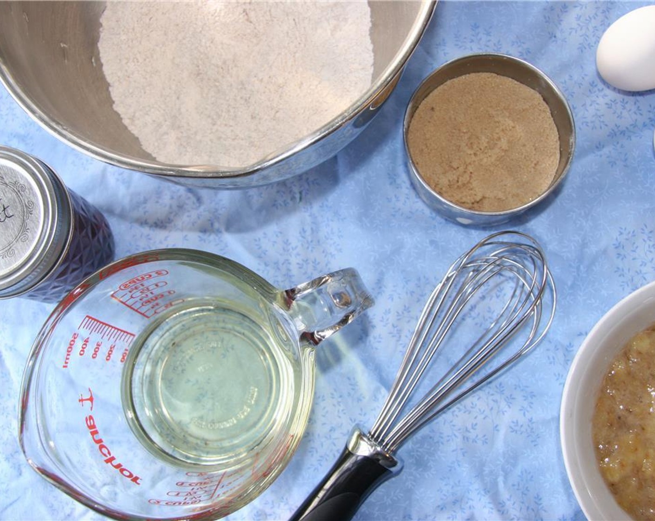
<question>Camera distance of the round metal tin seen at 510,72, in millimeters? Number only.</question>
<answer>506</answer>
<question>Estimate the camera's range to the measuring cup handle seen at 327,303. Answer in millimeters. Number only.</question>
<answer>443</answer>
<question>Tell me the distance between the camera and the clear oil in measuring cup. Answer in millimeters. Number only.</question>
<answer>494</answer>
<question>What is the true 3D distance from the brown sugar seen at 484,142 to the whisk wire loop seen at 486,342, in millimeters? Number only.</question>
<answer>104</answer>
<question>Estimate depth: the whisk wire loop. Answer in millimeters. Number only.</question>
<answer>507</answer>
